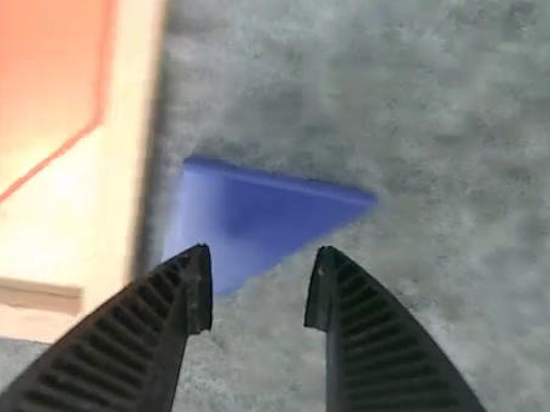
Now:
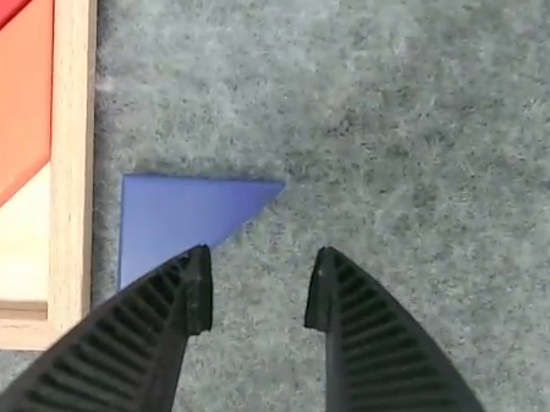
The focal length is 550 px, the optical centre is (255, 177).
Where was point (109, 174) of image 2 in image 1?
[166, 153]
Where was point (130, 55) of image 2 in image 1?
[212, 5]
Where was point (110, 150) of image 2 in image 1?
[171, 125]
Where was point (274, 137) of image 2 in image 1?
[373, 137]
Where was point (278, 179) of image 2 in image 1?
[367, 187]
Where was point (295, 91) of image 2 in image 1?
[411, 84]
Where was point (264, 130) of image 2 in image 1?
[363, 126]
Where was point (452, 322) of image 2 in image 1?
[525, 364]
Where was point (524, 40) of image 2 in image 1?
out of view
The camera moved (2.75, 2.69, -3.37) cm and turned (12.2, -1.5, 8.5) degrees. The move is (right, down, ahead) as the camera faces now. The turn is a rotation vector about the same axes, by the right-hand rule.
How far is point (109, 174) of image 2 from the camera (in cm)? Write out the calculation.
Match in image 1: (166, 153)
Lens distortion: small
Without the rotation = (166, 153) rotated by (-12.2, 1.5, -8.5) degrees = (186, 283)
Shift in y = 283 - 174 = 109 px
Pixels from centre = 283 - 177 = 106 px
Depth = (focal length × move down - pixels from centre × move ahead) / shift = (550 × 2.69 - 106 × (-3.37)) / 109 = (1479.5 - (-357.22)) / 109 = 1836.72 / 109 = 16.9 cm
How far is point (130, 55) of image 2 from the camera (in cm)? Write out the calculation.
Match in image 1: (212, 5)
Lens distortion: small
Without the rotation = (212, 5) rotated by (-12.2, 1.5, -8.5) degrees = (212, 134)
Shift in x = 212 - 130 = 82 px
Pixels from centre = 212 - 255 = -43 px
Depth = (focal length × move right - pixels from centre × move ahead) / shift = (550 × 2.75 - (-43) × (-3.37)) / 82 = (1512.5 - 144.91) / 82 = 1367.59 / 82 = 16.7 cm
